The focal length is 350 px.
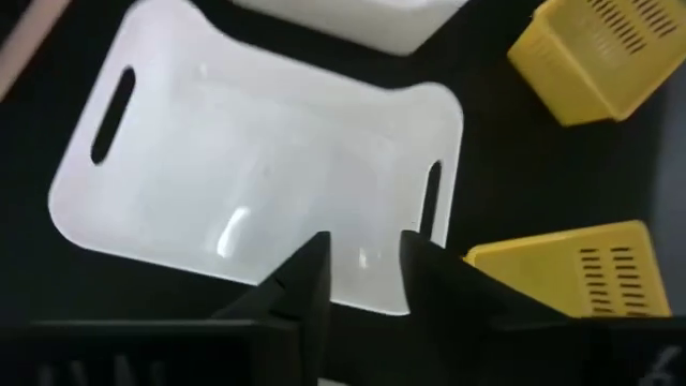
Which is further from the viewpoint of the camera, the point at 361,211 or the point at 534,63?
the point at 534,63

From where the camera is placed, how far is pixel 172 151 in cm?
24.7

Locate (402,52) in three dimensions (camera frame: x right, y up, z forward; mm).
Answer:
(53, 120, 297)

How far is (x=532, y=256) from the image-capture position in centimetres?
29.4

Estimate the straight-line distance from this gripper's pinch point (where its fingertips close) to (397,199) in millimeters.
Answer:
173

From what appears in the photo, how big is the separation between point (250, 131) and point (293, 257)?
0.641ft

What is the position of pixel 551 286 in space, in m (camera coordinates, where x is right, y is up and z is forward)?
(0.179, -0.080, 0.294)

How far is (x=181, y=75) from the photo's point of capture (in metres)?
0.256

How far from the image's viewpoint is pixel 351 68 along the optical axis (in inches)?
11.39

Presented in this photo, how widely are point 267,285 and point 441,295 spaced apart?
0.123 feet

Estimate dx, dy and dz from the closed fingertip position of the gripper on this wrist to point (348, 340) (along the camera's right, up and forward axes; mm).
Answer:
(-4, -88, 142)

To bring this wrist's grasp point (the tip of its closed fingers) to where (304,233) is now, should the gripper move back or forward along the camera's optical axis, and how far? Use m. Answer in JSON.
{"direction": "forward", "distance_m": 0.148}

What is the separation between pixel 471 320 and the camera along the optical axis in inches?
2.55

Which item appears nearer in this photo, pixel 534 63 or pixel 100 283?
pixel 100 283

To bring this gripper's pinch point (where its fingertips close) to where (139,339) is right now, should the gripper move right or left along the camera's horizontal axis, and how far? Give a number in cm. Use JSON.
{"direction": "left", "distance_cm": 3.0}

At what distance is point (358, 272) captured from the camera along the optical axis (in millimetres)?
261

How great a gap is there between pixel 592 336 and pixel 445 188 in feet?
0.811

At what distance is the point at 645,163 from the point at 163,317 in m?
0.449

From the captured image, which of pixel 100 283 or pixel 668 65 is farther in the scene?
pixel 668 65

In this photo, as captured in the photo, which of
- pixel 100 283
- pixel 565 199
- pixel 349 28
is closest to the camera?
pixel 100 283

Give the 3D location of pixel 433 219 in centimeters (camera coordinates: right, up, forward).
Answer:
(7.5, -2.1, 28.1)

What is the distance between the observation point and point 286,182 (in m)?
0.261

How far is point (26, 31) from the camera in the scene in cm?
23.8

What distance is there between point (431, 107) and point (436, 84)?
0.121ft

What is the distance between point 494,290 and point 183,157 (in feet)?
0.761

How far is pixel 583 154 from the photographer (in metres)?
0.328

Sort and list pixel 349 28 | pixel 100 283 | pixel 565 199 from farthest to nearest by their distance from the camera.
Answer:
pixel 565 199, pixel 349 28, pixel 100 283
